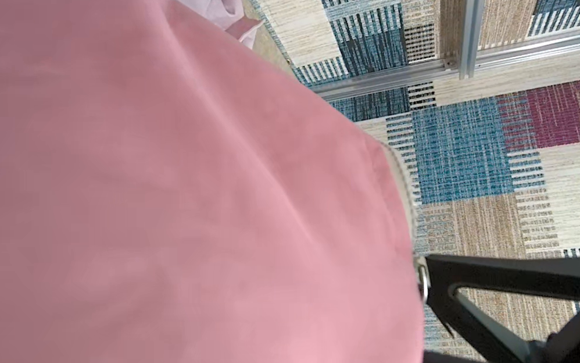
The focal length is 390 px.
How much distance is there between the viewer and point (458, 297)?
0.426 feet

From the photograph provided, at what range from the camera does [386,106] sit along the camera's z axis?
94.6 centimetres

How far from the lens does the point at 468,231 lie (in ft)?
2.611

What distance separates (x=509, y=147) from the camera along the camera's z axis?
0.808 m

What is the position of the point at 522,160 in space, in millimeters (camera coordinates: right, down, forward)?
(501, -42, 791)

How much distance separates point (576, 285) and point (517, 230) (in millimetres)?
747

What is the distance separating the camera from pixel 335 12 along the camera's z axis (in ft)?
2.529

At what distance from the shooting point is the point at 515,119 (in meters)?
0.820

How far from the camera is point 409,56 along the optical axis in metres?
0.889

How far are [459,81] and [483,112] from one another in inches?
3.64

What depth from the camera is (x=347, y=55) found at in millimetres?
888

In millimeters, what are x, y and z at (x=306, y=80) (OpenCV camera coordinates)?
(45, -233, 972)

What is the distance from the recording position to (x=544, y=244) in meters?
0.732

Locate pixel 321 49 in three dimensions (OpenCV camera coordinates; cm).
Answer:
(7.3, -27.3, 87.0)
